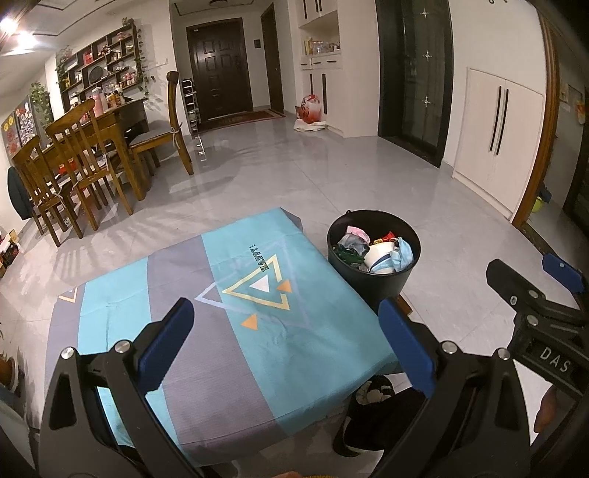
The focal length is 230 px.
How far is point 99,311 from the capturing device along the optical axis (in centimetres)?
40.8

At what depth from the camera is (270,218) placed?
2.087 feet

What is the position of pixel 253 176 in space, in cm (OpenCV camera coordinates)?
(-24.1, -44.1, 161.8)

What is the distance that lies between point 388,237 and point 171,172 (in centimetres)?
202.7

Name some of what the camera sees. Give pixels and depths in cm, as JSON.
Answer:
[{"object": "cloth", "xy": [206, 368], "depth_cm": 32.8}, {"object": "white cup", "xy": [381, 257], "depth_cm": 50.5}, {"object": "blue mask", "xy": [403, 254], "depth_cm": 46.7}, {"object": "dark door", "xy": [219, 70], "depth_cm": 338.4}, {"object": "grey tiled floor", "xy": [295, 173], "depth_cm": 160.0}]

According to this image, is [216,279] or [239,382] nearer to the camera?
[239,382]

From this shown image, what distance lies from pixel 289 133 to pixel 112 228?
208.0 cm

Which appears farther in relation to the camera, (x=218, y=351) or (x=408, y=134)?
(x=408, y=134)

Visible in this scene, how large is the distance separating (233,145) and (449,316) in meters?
2.39

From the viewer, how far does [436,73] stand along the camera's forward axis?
1359mm

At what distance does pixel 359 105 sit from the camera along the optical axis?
2.02 meters

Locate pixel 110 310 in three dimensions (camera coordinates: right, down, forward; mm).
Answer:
(-433, 184, 413)

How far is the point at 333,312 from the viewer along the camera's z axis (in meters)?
0.40

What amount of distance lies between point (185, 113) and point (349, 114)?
228.0cm

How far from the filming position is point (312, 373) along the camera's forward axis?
0.32 meters

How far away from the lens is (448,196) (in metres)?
1.27

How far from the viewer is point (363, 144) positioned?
205.7 centimetres

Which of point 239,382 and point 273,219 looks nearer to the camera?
point 239,382
